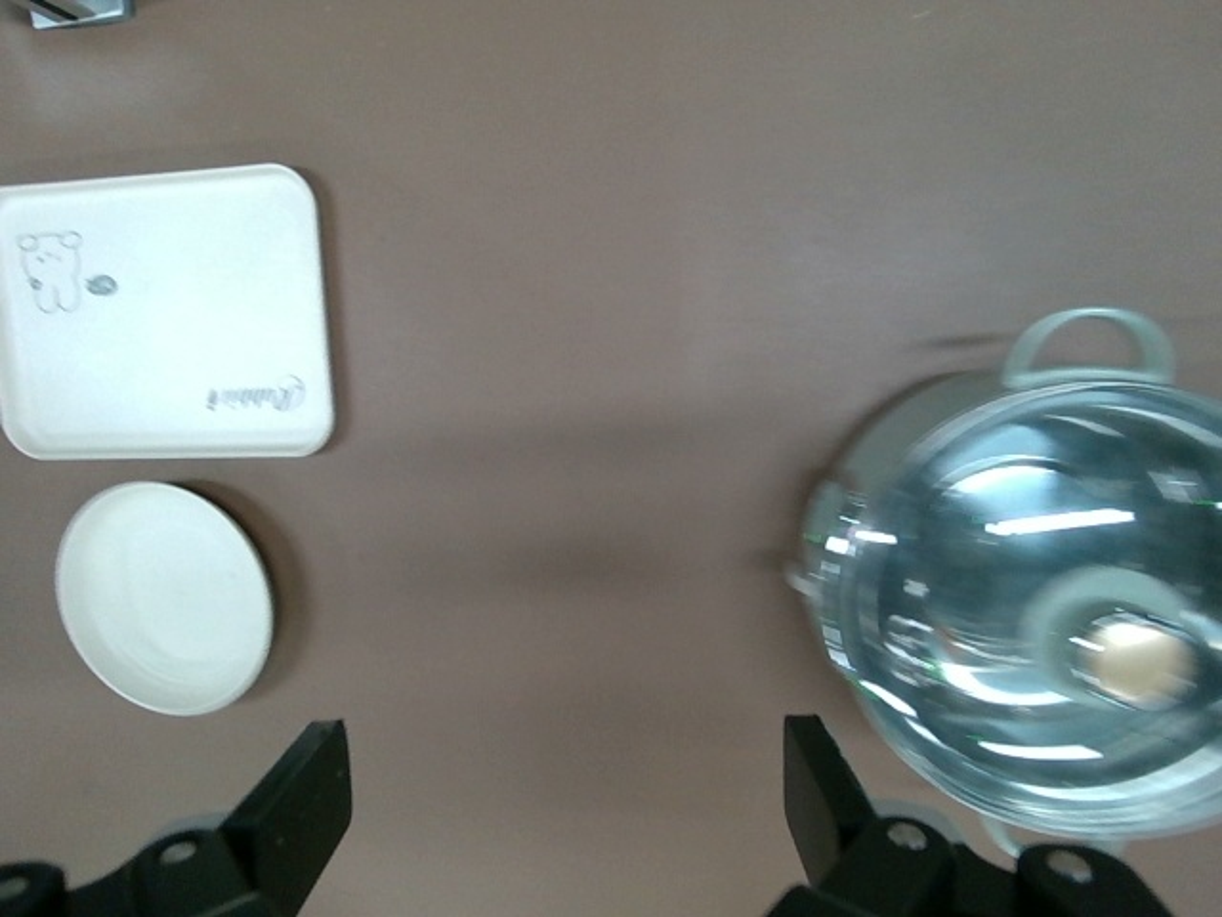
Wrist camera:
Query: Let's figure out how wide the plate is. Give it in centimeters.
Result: approximately 20.6 centimetres
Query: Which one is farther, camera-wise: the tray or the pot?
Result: the tray
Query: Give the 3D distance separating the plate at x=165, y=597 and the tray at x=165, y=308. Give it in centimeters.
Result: approximately 24.5 centimetres
